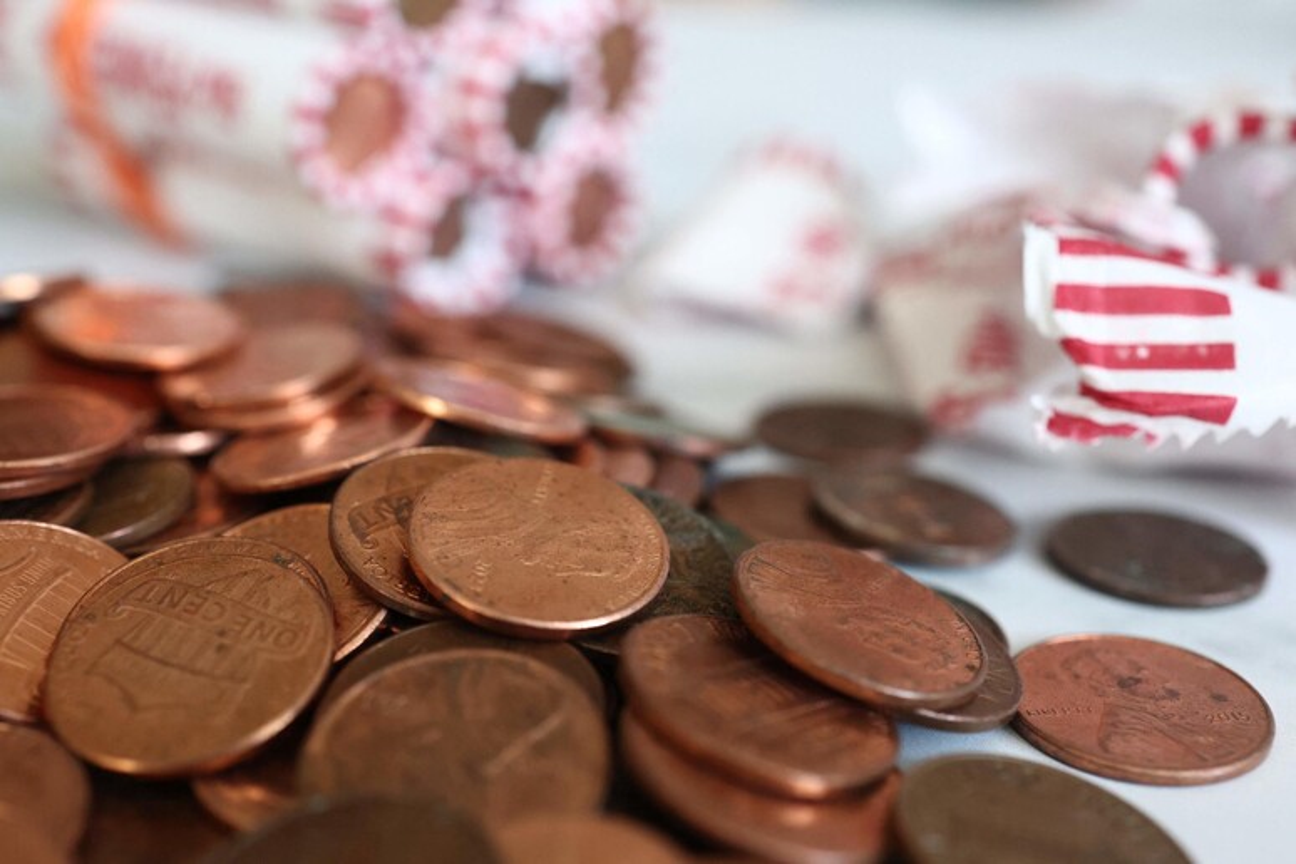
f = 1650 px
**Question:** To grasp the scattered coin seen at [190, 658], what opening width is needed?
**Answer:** 2.0 centimetres

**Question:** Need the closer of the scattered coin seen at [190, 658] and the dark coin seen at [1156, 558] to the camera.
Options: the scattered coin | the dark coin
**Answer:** the scattered coin

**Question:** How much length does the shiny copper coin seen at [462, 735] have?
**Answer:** 1.8 centimetres

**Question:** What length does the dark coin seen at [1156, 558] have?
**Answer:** 1.8 centimetres

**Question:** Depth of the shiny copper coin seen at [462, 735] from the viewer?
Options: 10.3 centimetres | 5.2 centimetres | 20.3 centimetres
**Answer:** 10.3 centimetres

